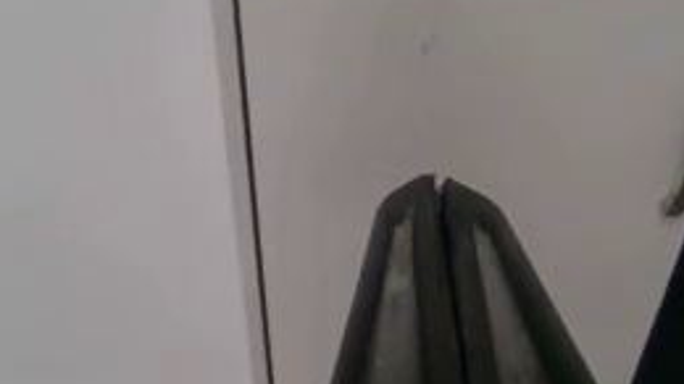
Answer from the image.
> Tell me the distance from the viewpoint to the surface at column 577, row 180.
~44.4 cm
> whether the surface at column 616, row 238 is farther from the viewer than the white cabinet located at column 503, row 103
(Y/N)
Y
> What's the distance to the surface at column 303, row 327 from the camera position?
~49.3 cm
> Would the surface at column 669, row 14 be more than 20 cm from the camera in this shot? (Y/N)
Y
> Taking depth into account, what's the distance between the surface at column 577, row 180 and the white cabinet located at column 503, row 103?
~6.8 cm
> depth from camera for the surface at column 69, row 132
~73.7 cm
